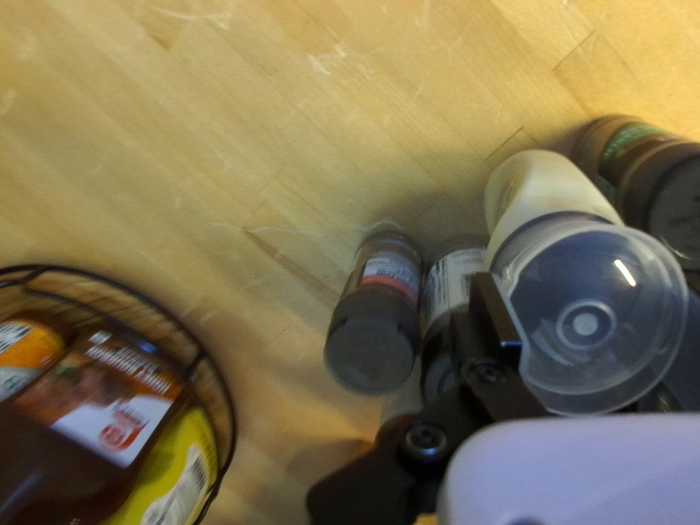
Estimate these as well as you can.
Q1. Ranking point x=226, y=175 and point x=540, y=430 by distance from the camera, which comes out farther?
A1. point x=226, y=175

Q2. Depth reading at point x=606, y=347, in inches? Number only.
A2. 6.2

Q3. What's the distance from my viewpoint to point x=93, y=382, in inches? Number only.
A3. 11.9

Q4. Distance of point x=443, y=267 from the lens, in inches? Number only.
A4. 11.0

